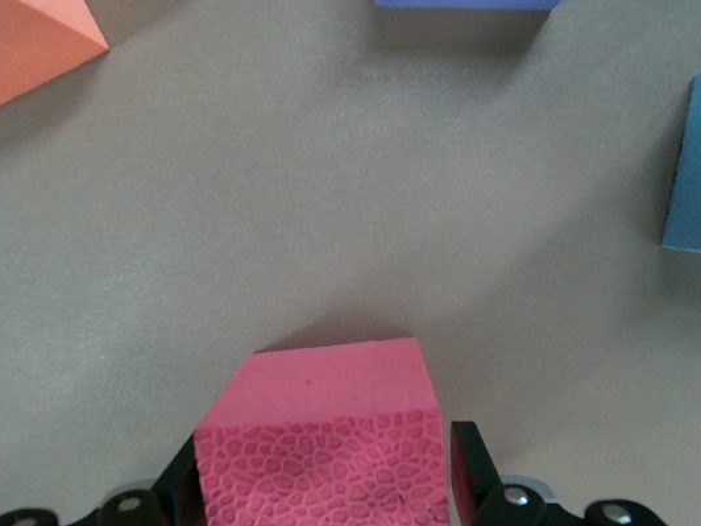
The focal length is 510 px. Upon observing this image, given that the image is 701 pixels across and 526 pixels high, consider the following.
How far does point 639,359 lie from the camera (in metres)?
0.18

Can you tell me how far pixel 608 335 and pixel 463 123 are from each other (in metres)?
0.09

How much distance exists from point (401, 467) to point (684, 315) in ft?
0.40

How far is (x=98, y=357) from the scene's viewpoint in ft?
0.61

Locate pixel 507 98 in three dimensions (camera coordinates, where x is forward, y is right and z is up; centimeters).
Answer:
(16.8, 5.3, 5.5)

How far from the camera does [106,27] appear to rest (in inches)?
6.77

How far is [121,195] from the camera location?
17.9 centimetres

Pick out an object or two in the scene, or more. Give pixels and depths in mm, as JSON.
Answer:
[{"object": "red block", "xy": [320, 458], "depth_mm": 121}]

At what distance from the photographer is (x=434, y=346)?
0.593 feet

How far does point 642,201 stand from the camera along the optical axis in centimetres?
17.0

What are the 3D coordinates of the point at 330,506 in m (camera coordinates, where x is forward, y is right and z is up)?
(0.121, -0.005, -0.058)

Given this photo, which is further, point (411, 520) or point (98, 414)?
point (98, 414)

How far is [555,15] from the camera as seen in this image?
164mm

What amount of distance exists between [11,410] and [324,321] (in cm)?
12.1

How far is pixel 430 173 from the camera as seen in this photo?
173 mm

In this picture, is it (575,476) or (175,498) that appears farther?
(575,476)

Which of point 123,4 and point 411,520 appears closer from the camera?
point 411,520

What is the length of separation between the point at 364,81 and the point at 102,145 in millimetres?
93
